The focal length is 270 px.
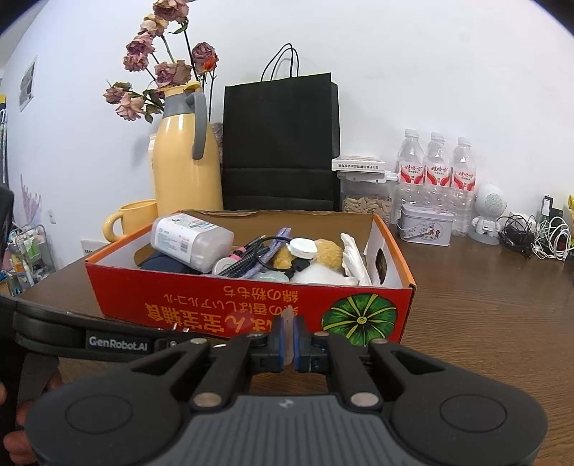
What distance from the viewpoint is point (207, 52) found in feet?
1.345

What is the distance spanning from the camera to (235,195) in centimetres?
58.9

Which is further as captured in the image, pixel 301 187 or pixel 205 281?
pixel 301 187

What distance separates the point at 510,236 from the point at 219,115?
2.629 ft

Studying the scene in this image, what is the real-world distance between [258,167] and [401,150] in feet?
1.065

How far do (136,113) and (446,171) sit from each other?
0.719 metres

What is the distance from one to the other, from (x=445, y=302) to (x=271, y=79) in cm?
61.5

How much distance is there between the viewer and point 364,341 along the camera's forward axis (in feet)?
0.675

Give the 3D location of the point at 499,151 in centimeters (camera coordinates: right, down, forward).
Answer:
(50.9, -25.6, 45.0)

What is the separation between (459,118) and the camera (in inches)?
18.11

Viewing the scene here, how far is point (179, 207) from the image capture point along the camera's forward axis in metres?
0.472

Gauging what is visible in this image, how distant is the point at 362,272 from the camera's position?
0.252 m

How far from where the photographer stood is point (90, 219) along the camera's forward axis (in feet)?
3.228

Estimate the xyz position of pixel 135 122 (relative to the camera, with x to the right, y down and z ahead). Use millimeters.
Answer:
(-530, -475, 730)

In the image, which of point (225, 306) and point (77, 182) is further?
point (77, 182)

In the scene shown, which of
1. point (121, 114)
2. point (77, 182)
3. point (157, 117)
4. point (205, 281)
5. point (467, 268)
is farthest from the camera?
point (77, 182)

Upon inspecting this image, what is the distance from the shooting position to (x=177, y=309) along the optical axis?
0.228m

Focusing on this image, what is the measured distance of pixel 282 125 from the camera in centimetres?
50.3

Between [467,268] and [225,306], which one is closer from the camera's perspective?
[225,306]

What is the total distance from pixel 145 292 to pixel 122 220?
360 mm

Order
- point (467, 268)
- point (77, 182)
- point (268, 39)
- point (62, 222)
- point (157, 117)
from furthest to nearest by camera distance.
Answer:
point (62, 222)
point (77, 182)
point (157, 117)
point (268, 39)
point (467, 268)

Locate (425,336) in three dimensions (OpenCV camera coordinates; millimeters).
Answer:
(138, 78, 232)

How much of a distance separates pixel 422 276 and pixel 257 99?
0.476 m
